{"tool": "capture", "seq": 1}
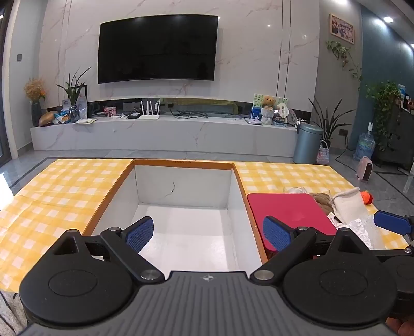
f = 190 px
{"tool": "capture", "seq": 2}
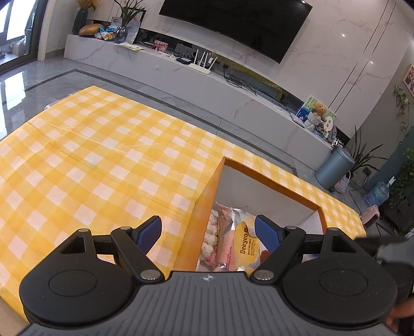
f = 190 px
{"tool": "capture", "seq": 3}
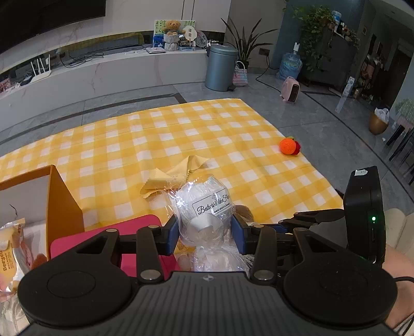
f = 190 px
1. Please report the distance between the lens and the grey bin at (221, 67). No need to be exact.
1.4 m
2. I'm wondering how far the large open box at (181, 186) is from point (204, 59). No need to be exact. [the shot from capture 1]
1.5 m
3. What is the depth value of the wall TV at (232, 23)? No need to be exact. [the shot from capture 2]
1.2 m
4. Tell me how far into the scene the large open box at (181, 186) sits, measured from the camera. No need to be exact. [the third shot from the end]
0.4 m
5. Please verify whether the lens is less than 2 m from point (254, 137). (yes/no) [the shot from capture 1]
yes
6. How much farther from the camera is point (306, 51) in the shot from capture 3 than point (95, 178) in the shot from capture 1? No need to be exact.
1.3 m
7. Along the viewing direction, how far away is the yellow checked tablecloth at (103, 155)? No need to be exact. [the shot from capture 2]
0.3 m
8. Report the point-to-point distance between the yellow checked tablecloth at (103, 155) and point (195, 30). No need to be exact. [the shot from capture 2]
1.6 m
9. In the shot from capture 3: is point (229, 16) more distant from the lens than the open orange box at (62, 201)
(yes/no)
yes
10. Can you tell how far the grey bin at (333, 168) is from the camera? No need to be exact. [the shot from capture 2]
1.5 m
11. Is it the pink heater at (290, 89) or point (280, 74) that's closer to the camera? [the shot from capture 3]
the pink heater at (290, 89)
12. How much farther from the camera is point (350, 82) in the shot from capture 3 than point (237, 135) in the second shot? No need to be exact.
0.8 m
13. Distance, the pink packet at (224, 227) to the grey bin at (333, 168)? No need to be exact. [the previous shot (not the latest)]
1.6 m
